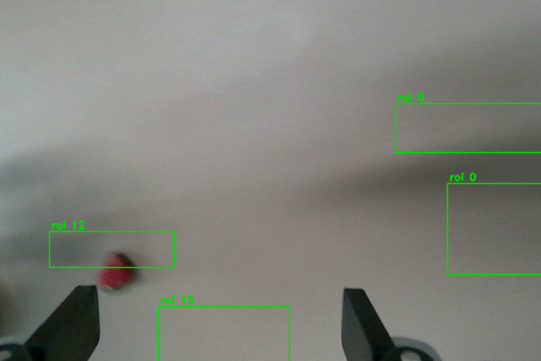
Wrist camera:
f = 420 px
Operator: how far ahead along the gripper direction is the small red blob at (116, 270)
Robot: 23.0 centimeters
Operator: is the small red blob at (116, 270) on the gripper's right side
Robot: no
